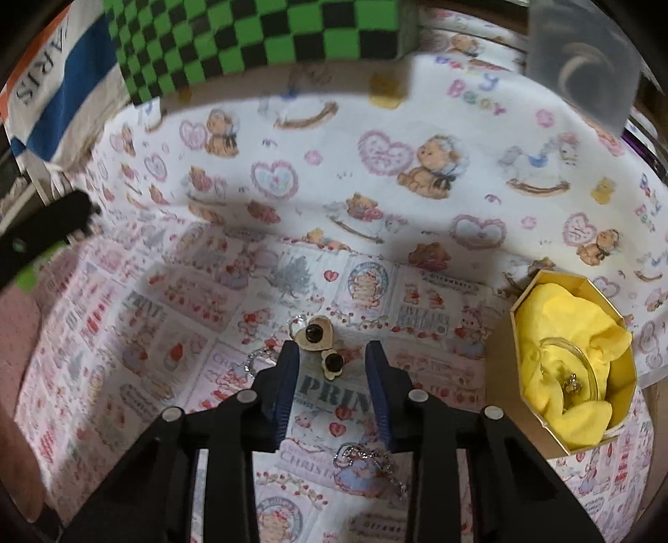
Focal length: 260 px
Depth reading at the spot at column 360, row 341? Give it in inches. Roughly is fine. 6 inches
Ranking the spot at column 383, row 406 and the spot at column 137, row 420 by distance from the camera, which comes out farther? the spot at column 137, row 420
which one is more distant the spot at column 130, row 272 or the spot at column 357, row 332 the spot at column 130, row 272
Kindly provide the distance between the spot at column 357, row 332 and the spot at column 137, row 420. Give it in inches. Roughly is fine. 7 inches
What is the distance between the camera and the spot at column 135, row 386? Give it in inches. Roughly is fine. 5 inches
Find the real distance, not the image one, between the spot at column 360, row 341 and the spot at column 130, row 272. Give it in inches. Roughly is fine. 9 inches
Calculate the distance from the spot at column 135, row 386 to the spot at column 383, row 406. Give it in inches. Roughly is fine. 7 inches
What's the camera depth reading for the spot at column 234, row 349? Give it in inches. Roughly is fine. 6 inches
